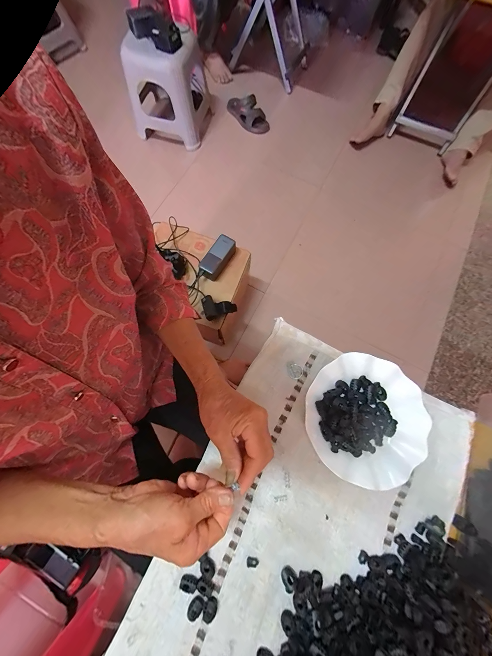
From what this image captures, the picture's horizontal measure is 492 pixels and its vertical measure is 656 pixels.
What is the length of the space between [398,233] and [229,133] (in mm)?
1205

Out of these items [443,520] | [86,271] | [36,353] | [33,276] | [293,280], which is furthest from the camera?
[293,280]

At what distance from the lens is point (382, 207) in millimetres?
1283

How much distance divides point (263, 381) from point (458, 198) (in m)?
1.43

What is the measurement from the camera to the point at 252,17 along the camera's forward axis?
1067 mm

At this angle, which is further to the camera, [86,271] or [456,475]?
[456,475]

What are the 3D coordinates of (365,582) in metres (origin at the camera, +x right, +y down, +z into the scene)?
(0.159, 0.338, 0.316)

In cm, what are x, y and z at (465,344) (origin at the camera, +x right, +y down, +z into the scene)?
(86.5, 6.5, 93.8)

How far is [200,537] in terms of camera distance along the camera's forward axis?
0.807 ft

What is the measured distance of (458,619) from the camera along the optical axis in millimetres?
302

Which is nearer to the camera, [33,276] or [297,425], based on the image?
[33,276]

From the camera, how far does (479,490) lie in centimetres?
34.4

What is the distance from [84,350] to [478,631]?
603 mm

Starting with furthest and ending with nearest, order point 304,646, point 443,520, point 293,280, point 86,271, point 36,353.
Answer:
point 293,280, point 443,520, point 304,646, point 86,271, point 36,353

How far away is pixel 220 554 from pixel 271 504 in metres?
0.09

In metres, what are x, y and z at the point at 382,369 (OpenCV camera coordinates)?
(0.217, 0.066, 0.380)

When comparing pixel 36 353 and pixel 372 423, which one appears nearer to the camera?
pixel 36 353

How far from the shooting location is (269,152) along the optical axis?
1.42 m

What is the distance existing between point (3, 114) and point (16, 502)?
340mm

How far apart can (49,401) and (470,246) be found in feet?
4.88

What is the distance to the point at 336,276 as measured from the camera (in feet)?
5.45

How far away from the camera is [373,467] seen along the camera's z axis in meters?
0.35

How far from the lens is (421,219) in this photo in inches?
46.77
